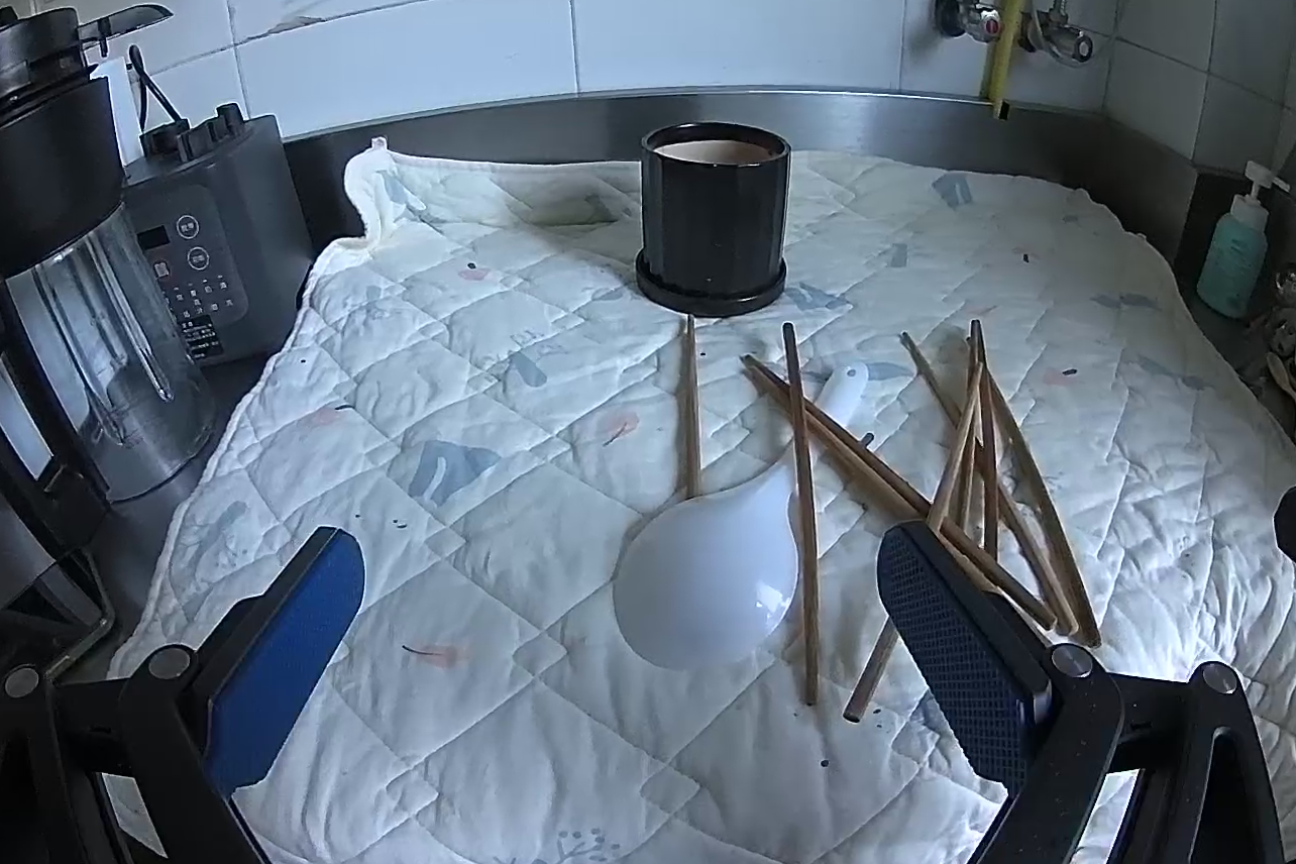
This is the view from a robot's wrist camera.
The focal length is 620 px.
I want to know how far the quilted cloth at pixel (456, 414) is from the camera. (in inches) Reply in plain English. Along the camera's viewing axis, the quilted cloth at pixel (456, 414) is 13.6 in out.
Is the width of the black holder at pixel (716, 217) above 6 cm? Yes.
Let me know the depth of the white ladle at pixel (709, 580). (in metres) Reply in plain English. In this image, the depth of the white ladle at pixel (709, 580) is roughly 0.248 m.
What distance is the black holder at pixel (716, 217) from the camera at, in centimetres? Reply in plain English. In this image, the depth of the black holder at pixel (716, 217) is roughly 38.7 cm.
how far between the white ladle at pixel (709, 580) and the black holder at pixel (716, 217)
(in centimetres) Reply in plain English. The 3D distance between the white ladle at pixel (709, 580) and the black holder at pixel (716, 217) comes to 23.0 cm.
